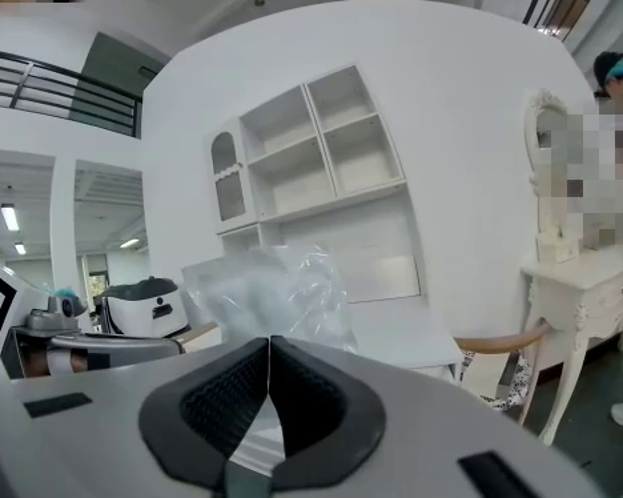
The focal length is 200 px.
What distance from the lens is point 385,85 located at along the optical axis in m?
0.743

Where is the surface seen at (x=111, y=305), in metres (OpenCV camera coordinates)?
(-1.289, 0.406, 0.902)

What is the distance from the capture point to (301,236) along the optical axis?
115.2 cm

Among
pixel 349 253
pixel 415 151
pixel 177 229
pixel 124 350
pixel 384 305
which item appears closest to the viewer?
pixel 124 350

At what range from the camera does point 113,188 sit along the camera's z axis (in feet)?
5.943

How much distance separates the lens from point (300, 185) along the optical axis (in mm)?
1126

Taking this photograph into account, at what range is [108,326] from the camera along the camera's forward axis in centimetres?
89.3

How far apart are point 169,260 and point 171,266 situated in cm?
6.5

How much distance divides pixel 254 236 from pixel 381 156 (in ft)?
2.787

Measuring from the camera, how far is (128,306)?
3.005ft

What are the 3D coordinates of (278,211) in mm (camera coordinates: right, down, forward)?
(-191, -227, 1174)

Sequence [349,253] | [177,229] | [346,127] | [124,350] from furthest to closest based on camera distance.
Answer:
[177,229] → [349,253] → [346,127] → [124,350]

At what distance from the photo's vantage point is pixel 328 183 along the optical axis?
3.534ft

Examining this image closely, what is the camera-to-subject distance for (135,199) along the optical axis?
2.330m

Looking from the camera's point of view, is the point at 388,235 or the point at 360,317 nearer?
the point at 360,317

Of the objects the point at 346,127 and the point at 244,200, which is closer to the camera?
the point at 346,127

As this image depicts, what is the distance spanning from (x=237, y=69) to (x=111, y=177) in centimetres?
197.8

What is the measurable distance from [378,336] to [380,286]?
0.380 metres

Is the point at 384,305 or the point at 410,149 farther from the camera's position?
the point at 384,305

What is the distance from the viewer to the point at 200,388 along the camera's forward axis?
0.054m

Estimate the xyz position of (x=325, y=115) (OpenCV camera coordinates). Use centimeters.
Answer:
(10.7, -76.8, 104.1)

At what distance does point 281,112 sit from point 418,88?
71.5 centimetres

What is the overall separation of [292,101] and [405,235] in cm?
90.7
